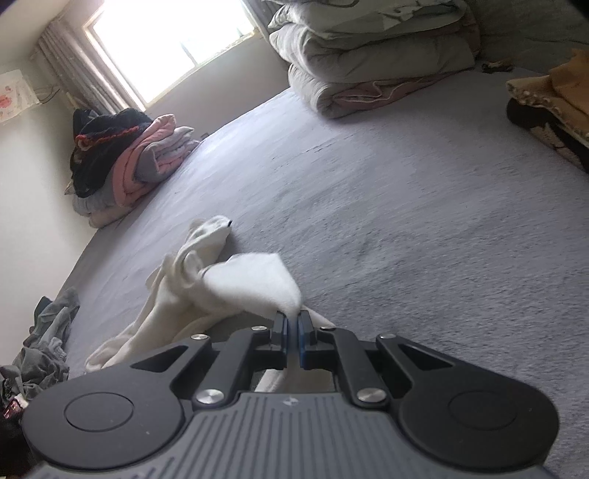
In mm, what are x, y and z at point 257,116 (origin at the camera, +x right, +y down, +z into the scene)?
(-152, -613, 1142)

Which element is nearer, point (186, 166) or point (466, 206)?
point (466, 206)

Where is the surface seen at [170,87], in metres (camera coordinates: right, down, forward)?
(-1.141, -1.550, 2.092)

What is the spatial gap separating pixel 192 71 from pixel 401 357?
2.735 m

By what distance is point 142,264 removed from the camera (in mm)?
589

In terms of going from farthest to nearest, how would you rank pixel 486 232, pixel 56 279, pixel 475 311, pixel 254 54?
1. pixel 254 54
2. pixel 56 279
3. pixel 486 232
4. pixel 475 311

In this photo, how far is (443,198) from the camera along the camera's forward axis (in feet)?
0.875

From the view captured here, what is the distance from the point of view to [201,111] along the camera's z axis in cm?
222.6

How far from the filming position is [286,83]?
6.797 ft

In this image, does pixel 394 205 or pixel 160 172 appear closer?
pixel 394 205

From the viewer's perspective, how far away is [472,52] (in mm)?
446

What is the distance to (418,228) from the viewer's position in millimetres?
258

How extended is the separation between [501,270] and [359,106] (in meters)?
0.513

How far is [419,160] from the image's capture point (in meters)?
0.332

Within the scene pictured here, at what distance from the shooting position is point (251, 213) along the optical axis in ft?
1.524

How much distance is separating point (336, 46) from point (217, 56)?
208.3 centimetres

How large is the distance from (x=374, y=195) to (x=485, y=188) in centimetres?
14.0

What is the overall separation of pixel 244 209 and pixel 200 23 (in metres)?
2.517

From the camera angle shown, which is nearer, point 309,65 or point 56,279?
point 309,65

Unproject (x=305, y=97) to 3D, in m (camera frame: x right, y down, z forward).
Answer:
(0.042, -0.429, 0.687)

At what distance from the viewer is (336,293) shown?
0.261 m

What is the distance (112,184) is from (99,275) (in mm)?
483

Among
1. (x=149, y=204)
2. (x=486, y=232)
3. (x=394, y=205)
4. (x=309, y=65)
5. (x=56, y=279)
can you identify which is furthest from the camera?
(x=56, y=279)
